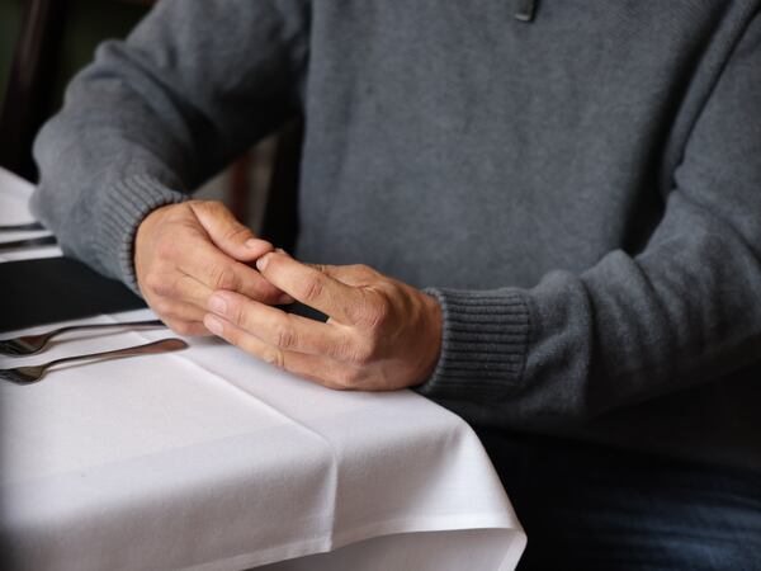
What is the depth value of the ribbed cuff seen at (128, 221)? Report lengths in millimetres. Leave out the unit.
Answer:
980
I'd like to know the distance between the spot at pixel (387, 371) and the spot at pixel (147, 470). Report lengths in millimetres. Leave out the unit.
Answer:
192
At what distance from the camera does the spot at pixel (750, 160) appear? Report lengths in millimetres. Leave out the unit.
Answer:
1087
